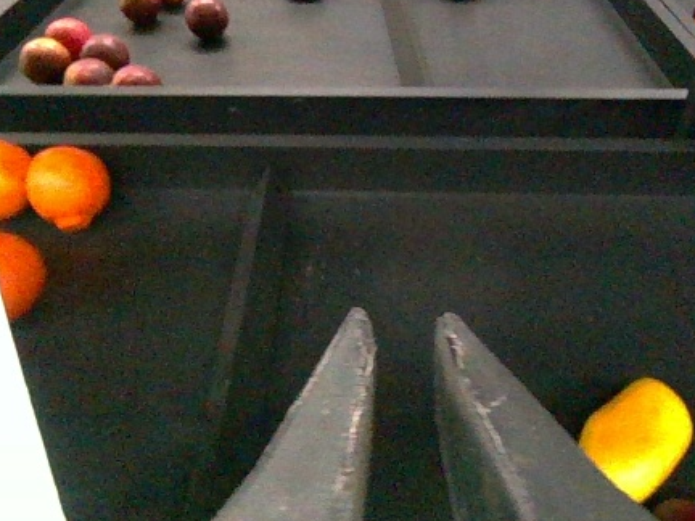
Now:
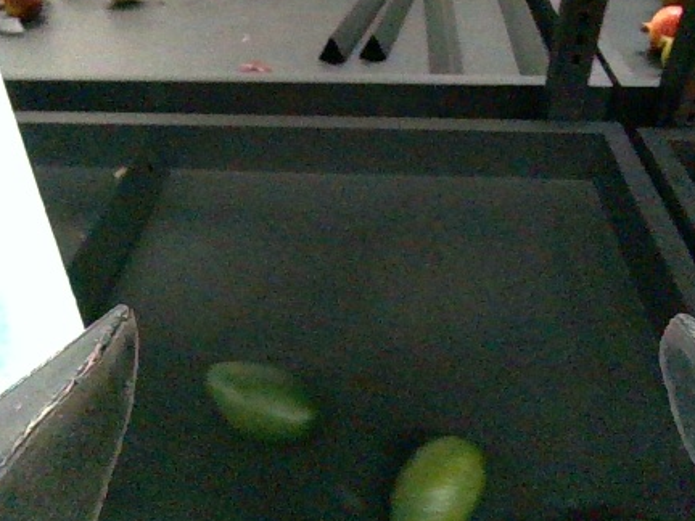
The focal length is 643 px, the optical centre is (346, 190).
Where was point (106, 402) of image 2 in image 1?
on the gripper
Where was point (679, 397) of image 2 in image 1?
on the gripper
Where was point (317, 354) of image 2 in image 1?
hidden
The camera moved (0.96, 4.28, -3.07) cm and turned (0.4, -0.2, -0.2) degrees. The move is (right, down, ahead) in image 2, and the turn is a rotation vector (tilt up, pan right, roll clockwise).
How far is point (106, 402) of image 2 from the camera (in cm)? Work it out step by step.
Same point in image 1: it moves with the camera, so can't triangulate
Estimated depth ≈ 8.8 cm
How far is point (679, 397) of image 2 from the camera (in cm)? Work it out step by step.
Same point in image 1: it moves with the camera, so can't triangulate
Estimated depth ≈ 9.5 cm
